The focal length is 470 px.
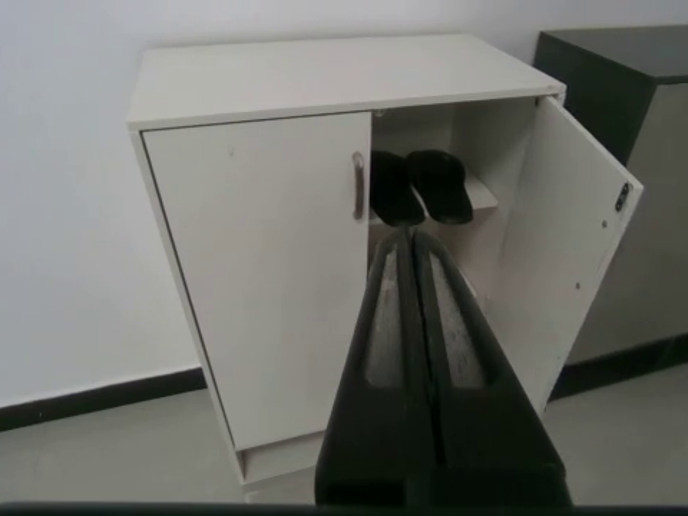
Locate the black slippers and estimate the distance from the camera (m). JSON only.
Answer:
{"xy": [426, 187], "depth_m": 0.810}

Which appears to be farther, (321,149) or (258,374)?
(258,374)

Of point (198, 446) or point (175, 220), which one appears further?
point (198, 446)

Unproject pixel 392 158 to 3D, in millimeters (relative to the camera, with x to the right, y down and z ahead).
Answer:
(88, -180, 852)

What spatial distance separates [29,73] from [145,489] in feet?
2.704

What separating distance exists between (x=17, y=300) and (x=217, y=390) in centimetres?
46.6

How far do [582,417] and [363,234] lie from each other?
93.3 cm

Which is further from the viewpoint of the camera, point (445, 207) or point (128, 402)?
point (128, 402)

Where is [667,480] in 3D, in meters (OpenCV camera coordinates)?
(0.801, 0.553, 1.107)

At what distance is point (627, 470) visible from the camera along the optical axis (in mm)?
1119

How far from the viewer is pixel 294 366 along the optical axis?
795 mm

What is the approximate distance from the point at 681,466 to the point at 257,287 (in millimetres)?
1190

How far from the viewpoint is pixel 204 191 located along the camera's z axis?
1.804 ft

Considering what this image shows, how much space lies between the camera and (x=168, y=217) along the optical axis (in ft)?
1.822

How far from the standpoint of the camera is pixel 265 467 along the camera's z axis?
1.035 m

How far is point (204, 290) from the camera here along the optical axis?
0.638m

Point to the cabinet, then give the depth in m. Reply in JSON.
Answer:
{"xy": [260, 215], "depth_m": 0.593}

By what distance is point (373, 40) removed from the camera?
0.758 m

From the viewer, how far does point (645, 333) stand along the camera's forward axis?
3.607 ft
